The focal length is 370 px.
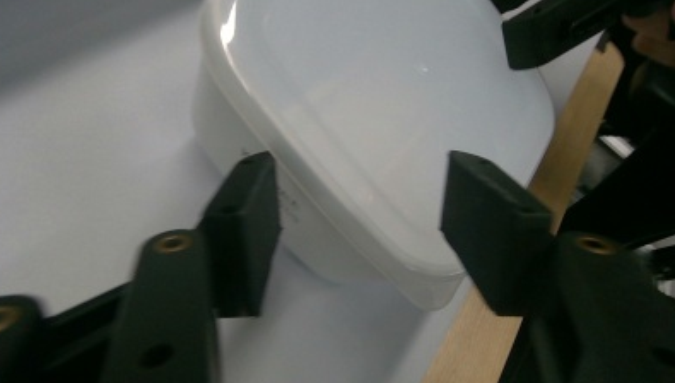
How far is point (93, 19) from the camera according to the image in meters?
0.163

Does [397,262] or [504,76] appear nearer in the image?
[397,262]

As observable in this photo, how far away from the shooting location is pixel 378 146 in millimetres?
117

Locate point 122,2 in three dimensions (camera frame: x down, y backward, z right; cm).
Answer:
(-9.0, -17.2, -10.2)

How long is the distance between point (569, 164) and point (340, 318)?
0.218m

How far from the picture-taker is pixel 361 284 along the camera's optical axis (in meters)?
0.162

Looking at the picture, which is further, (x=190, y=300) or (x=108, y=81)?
(x=108, y=81)

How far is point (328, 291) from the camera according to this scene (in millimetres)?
155

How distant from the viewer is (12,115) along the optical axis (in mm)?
135

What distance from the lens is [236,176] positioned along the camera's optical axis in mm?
88

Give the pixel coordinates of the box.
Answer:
(375, 96)

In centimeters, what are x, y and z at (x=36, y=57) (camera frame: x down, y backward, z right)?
(-5.4, -14.7, -12.2)

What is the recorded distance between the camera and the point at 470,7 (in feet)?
0.534

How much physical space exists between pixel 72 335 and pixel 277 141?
0.059 metres

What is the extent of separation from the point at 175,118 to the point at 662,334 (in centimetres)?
16.6

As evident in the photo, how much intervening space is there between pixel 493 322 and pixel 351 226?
4.91 inches

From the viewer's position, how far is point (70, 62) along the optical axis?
0.498 feet

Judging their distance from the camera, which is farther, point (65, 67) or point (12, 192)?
point (65, 67)
